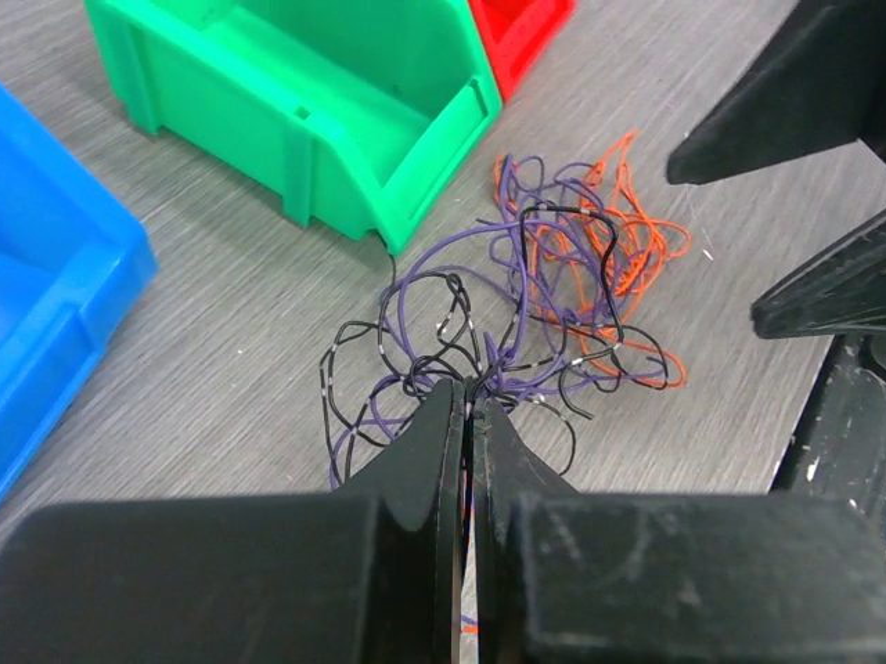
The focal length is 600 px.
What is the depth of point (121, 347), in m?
0.259
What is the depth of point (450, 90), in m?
0.335
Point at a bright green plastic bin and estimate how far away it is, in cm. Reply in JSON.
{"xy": [332, 93], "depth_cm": 34.7}
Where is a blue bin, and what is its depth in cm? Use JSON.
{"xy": [22, 252], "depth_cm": 25.0}
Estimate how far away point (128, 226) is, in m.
0.220
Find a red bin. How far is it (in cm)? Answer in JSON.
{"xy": [528, 31], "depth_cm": 35.8}
